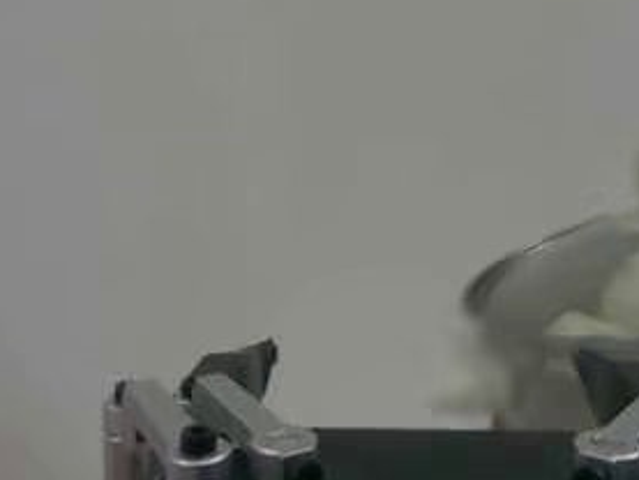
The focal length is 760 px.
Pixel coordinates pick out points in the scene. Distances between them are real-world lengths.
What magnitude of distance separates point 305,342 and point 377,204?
14.7 cm

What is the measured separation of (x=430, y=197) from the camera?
713 mm

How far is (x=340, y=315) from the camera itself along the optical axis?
0.731m

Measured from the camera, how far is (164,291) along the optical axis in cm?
73.9

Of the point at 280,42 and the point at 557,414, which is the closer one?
the point at 557,414

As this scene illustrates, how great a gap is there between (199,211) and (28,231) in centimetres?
16.0

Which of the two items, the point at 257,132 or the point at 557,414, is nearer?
the point at 557,414

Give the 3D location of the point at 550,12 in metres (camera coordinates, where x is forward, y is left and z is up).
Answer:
(0.684, -0.218, 0.214)

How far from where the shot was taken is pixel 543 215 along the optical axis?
2.322 feet

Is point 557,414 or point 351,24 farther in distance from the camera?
point 351,24

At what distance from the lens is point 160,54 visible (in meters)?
0.715

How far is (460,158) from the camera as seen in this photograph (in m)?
0.707

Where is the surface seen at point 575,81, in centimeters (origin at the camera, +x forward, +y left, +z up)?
(69.0, -24.3, 14.9)

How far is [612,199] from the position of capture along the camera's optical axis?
0.697 m

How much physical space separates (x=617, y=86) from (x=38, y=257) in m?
0.569

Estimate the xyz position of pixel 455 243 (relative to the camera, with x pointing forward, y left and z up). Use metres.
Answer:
(0.717, -0.131, -0.003)

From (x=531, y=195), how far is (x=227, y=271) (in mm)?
297

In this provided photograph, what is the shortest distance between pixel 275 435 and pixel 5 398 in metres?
0.667

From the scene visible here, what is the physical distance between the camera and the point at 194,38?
711 millimetres

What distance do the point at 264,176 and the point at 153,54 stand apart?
0.504 feet

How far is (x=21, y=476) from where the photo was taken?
2.513 ft
